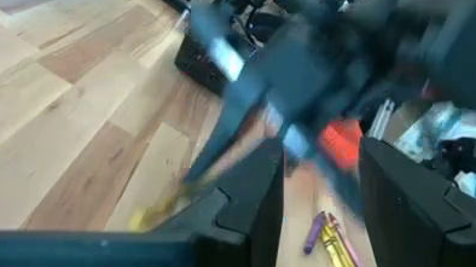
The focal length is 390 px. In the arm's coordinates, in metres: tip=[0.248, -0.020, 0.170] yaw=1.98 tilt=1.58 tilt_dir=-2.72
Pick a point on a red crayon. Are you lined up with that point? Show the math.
Red crayon: pixel (331, 218)
Spot straight below the gripper: below the image
Error right in the image ≈ 0.191 m
Error up in the image ≈ 0.317 m
Image right, in the arm's axes = (cos(yaw), sin(yaw)) = (cos(1.98), sin(1.98)) = (-0.398, 0.917)
Image up, in the arm's axes = (-sin(yaw), cos(yaw)) = (-0.917, -0.398)
Move = error right × image right + error up × image up = 0.191 × (-0.398, 0.917) + 0.317 × (-0.917, -0.398) = (-0.367, 0.049) m
Goal = tip + move = (0.248, -0.020) + (-0.367, 0.049) = (-0.119, 0.029) m
Length of the move = √((-0.367)² + 0.049²) = 0.370 m
Lined up (within 0.02 m)? 0.370 ≥ 0.02, so no
